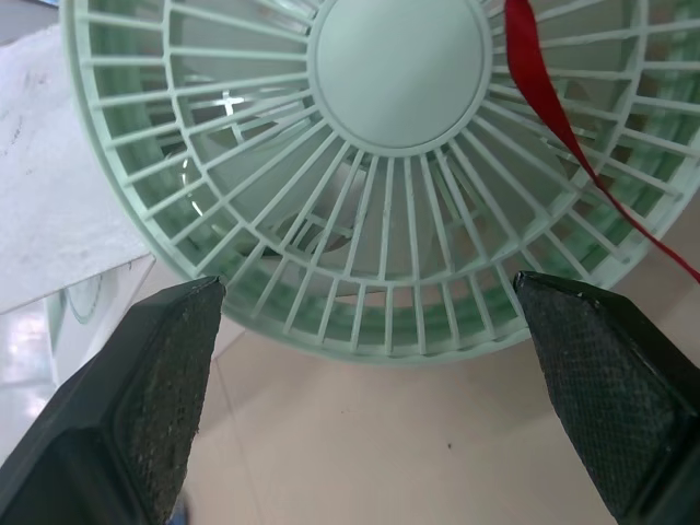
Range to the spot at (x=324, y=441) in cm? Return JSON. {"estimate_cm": 20.4}
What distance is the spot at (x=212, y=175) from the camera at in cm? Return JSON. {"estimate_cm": 11.4}
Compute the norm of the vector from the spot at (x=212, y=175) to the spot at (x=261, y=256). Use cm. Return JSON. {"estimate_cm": 2.5}
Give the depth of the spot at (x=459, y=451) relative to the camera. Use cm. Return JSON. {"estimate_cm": 14.3}
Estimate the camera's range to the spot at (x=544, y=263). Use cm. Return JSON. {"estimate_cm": 10.7}
